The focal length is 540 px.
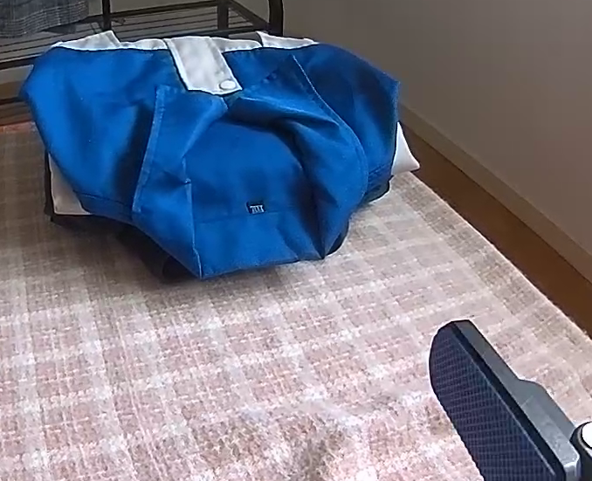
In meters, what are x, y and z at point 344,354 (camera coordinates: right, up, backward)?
(0.038, -0.086, -0.399)

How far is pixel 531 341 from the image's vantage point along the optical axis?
16.77 inches

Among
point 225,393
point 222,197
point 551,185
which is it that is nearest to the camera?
point 225,393

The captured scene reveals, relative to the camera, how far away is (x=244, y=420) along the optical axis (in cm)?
34.3

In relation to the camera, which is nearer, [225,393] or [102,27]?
[225,393]

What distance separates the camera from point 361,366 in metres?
0.39

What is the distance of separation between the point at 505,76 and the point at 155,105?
902 mm

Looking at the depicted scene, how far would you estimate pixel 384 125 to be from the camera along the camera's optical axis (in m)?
0.53

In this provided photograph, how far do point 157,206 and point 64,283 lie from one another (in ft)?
0.34

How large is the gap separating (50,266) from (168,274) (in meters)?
0.10

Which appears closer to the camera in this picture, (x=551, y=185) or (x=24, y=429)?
(x=24, y=429)

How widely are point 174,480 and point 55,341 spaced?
0.460ft

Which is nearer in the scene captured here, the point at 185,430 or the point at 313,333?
the point at 185,430

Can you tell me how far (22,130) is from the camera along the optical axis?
578mm

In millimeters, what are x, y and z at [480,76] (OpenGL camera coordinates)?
(436, 359, -1148)

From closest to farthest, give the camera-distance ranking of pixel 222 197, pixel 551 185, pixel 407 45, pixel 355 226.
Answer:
pixel 222 197
pixel 355 226
pixel 551 185
pixel 407 45

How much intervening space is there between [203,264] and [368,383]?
6.07 inches

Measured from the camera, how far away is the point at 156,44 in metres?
0.55

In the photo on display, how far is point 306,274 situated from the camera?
0.46 metres

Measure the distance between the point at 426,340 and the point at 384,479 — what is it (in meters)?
0.14

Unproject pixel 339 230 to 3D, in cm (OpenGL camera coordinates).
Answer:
(3.8, 0.9, -47.1)

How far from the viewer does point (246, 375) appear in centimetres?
37.4

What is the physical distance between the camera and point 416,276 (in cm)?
47.8
